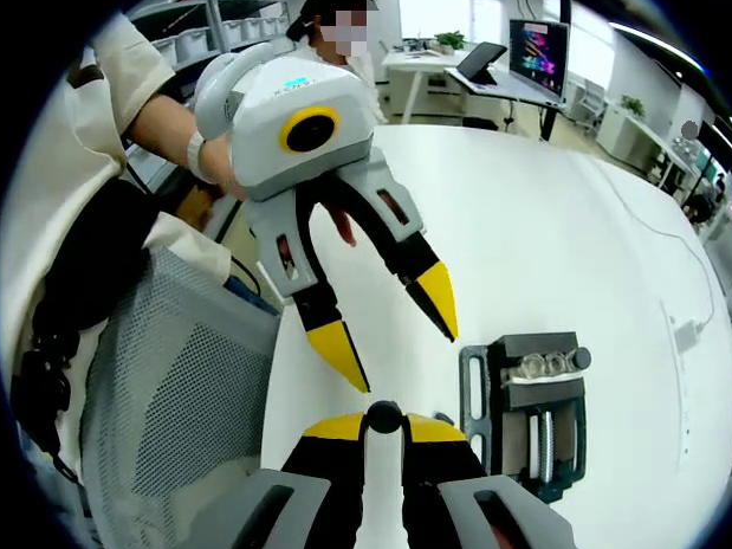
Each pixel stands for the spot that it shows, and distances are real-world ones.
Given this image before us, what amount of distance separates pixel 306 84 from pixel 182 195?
1.630m

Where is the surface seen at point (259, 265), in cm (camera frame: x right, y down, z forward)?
(-5.9, -0.6, 13.0)

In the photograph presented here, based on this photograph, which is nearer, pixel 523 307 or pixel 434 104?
pixel 523 307

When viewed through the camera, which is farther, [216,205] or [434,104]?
[434,104]

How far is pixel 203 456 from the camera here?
160 mm

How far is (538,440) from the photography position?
0.475 ft

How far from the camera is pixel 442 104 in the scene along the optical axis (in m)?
2.566

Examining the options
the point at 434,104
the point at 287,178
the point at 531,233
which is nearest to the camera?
the point at 287,178

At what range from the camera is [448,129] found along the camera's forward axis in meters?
0.481

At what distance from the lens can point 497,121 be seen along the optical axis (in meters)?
2.047

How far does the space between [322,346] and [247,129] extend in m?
0.112

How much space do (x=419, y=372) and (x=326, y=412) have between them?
3.59 inches

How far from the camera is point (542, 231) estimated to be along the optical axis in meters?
0.285

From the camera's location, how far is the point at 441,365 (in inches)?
8.26

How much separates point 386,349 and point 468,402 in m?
0.091

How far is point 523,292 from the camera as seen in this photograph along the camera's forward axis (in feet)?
0.781

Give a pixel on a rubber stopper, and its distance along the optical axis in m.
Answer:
[383,414], 0.112 m

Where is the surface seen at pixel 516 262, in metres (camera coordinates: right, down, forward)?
(0.179, -0.018, 0.262)
